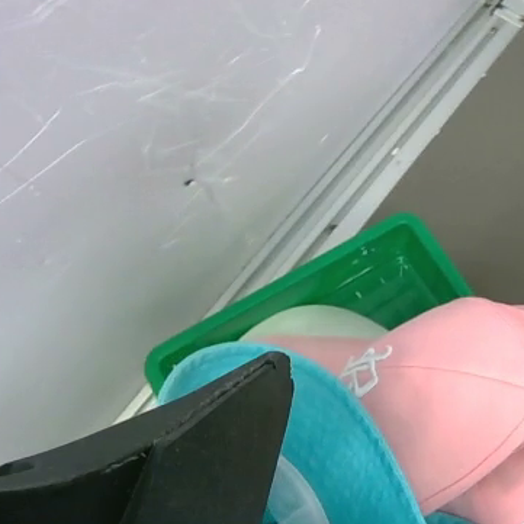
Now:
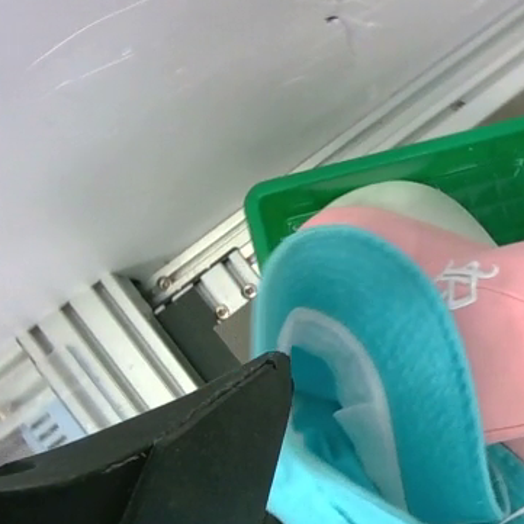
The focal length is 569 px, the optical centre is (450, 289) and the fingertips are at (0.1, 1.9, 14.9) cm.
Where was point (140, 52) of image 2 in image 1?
[3, 253]
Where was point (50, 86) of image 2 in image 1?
out of view
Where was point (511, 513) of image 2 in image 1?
out of view
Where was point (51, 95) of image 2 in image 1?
out of view
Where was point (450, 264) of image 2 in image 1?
[351, 359]
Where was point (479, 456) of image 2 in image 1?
[416, 517]
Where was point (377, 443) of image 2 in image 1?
out of view
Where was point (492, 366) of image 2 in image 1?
[408, 434]
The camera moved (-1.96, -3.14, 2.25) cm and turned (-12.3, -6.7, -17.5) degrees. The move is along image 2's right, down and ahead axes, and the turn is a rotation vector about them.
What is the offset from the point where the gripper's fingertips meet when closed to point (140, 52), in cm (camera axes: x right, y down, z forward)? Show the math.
In image 1: (3, 253)
Lens distortion: small
Without the rotation = (3, 253) rotated by (12.3, 6.7, 17.5) degrees = (127, 13)
Parallax in y = 13 - 52 = -39 px
Pixels from centre = 13 - 289 = -276 px
Depth = (focal length * move down - pixels from centre * move ahead) / parallax = (569 * (-3.14) - (-276) * 2.25) / (-39) = (-1786.66 - (-621)) / (-39) = -1165.66 / (-39) = 29.9 cm
Right of the camera ≈ -16.5 cm
Down from the camera ≈ -12.7 cm
Offset = (right, down, depth) - fingertips = (-16.5, -12.7, 29.9) - (0.1, 1.9, 14.9) = (-16.6, -14.6, 15.0) cm
Would the fingertips close on that exact spot? no
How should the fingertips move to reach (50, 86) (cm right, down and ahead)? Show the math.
In image 1: out of view, so can't triangulate
Estimated depth ≈ 27.5 cm
Right of the camera ≈ -19.6 cm
Down from the camera ≈ -10.0 cm
Offset = (right, down, depth) - fingertips = (-19.6, -10.0, 27.5) - (0.1, 1.9, 14.9) = (-19.7, -11.9, 12.6) cm
Would the fingertips close on that exact spot? no
